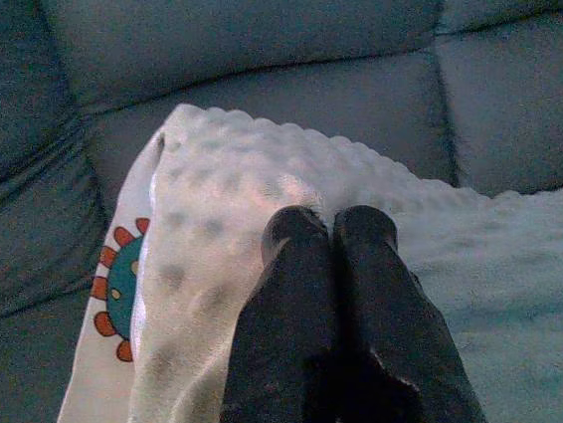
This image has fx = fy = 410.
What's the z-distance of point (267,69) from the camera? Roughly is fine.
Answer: 0.56m
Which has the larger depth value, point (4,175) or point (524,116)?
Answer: point (524,116)
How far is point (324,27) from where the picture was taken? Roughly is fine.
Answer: 0.54m
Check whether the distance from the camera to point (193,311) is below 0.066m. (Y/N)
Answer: N
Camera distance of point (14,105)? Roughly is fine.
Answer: 0.50m
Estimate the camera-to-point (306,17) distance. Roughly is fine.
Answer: 0.52m
